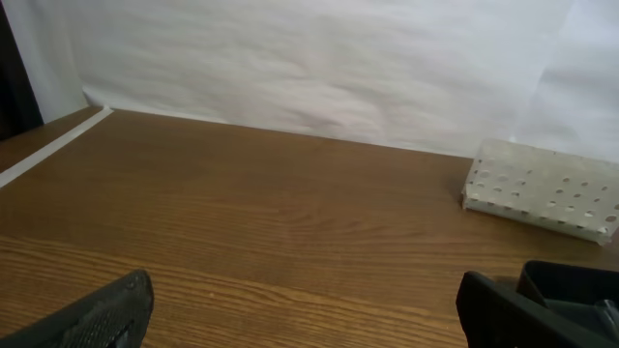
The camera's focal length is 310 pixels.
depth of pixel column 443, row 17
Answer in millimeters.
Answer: 503 mm
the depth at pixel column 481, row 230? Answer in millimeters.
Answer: 415 mm
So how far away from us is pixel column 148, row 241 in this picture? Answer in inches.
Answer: 13.8 in
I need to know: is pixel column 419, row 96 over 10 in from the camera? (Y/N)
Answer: Y
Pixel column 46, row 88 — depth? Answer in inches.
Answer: 26.2 in
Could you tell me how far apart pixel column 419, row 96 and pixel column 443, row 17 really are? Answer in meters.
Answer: 0.130 m
